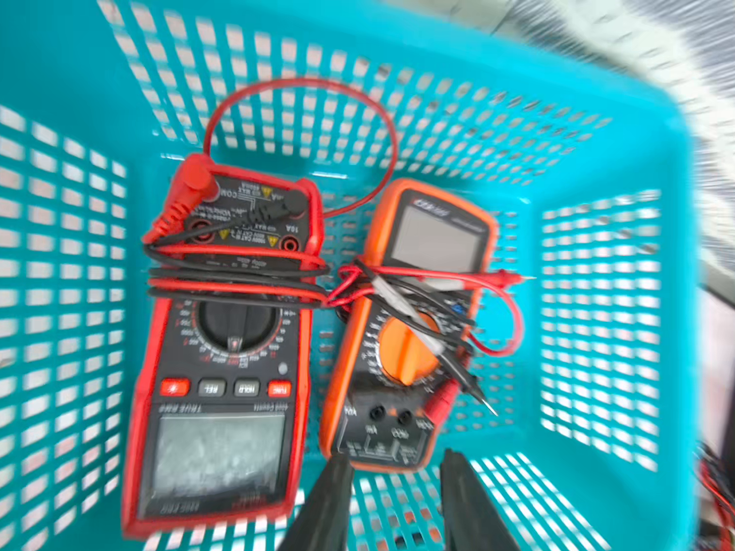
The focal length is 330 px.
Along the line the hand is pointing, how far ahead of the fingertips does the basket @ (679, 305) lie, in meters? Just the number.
0.107

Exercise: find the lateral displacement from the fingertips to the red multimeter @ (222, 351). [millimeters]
left: 85

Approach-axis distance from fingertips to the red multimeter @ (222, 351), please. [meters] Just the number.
0.068

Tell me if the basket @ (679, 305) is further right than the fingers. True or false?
true

